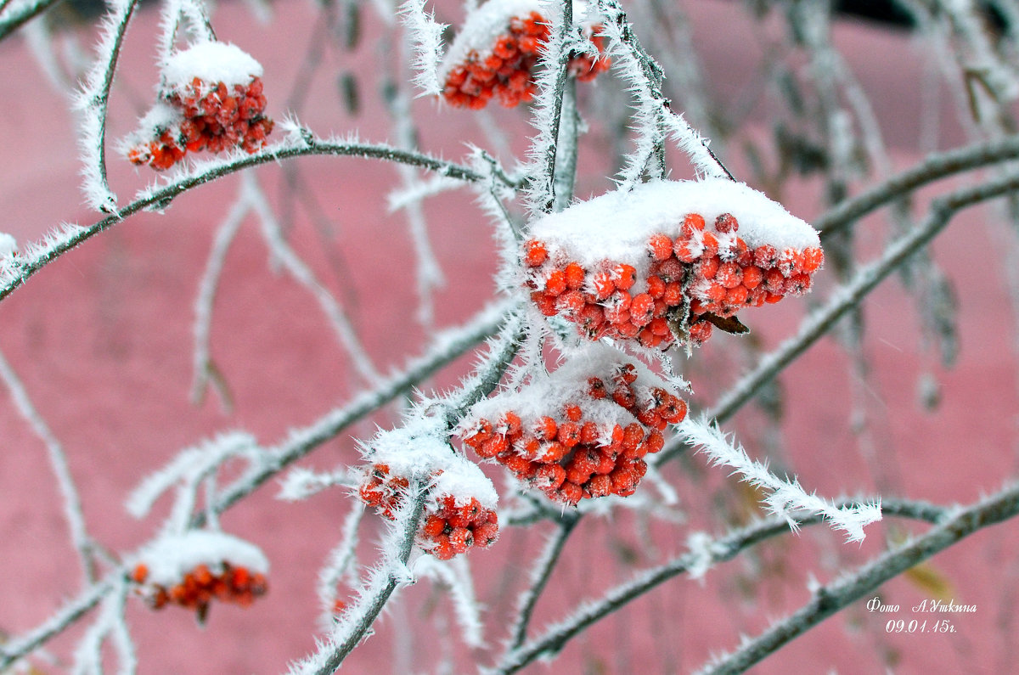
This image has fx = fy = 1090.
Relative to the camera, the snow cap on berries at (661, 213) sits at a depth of 37.0 centimeters.
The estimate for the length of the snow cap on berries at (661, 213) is 9.3 centimeters.
